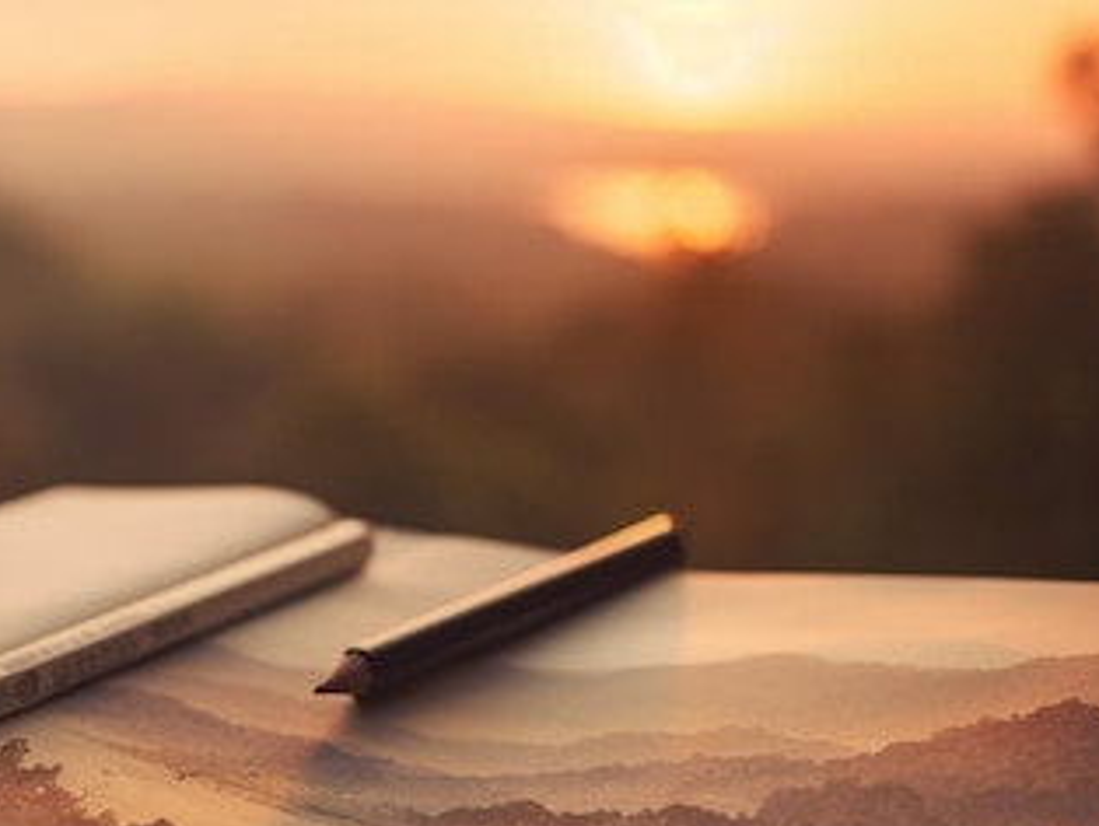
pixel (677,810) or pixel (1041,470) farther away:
Pixel (1041,470).
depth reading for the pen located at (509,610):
33.6 inches.
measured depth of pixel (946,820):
29.5 inches.
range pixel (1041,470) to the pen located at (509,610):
18.8 inches.
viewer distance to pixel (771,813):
30.0 inches.
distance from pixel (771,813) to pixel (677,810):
0.8 inches.
